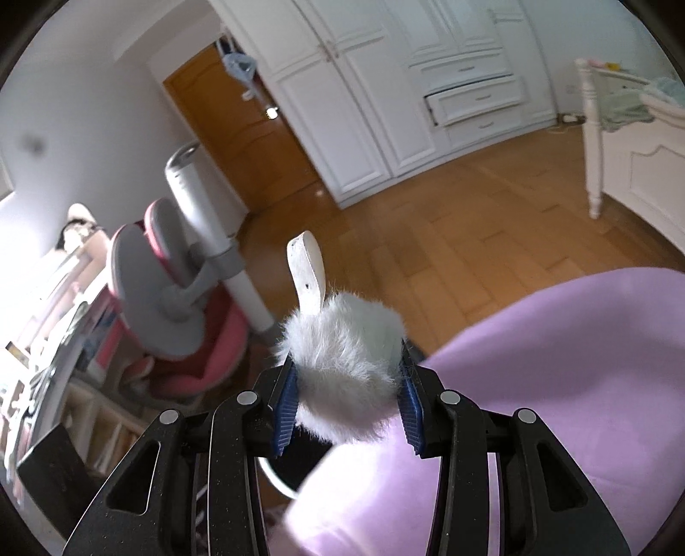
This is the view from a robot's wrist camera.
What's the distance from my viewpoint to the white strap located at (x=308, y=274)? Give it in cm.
10.8 centimeters
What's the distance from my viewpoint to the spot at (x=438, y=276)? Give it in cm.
100.8 centimeters
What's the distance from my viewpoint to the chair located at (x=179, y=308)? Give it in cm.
55.5 centimeters
